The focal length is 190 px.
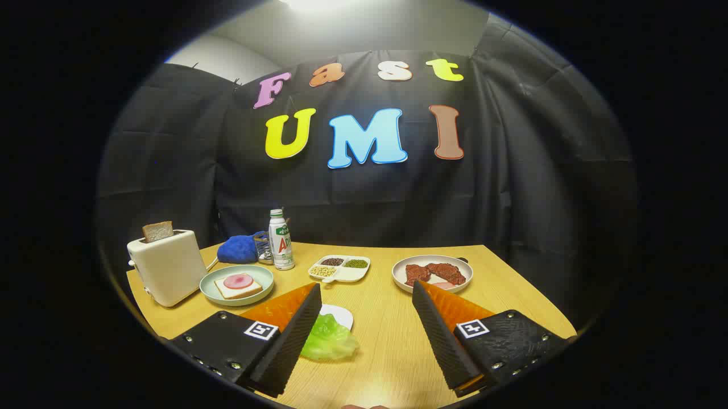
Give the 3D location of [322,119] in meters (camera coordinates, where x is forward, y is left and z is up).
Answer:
(0.838, 0.249, 0.551)

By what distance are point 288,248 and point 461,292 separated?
19.29 inches

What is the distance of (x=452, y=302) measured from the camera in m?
0.101

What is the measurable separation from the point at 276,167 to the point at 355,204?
50.1 centimetres

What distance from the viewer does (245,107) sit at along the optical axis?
2.999 ft

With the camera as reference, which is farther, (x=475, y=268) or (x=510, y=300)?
(x=475, y=268)

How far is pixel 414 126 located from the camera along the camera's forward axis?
749mm

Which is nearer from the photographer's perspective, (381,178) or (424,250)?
(424,250)

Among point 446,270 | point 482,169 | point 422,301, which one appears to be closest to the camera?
point 422,301

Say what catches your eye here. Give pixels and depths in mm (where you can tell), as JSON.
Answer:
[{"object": "blue cloth", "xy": [239, 249], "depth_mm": 521}, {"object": "pale green plate", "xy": [211, 289]}, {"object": "small white tray", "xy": [341, 313], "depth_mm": 301}, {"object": "meat plate", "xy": [398, 271]}, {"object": "pink round slice", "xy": [238, 280], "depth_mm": 349}, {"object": "leafy greens", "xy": [330, 339]}]

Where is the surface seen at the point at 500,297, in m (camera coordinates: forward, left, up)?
(0.284, -0.280, -0.211)

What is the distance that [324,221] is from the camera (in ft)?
2.793

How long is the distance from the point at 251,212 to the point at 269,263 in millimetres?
574

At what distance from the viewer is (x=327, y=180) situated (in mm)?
838

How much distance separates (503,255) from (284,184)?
116.4 cm

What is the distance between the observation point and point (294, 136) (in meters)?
0.866

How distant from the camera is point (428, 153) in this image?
75.2cm

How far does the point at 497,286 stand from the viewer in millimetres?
332
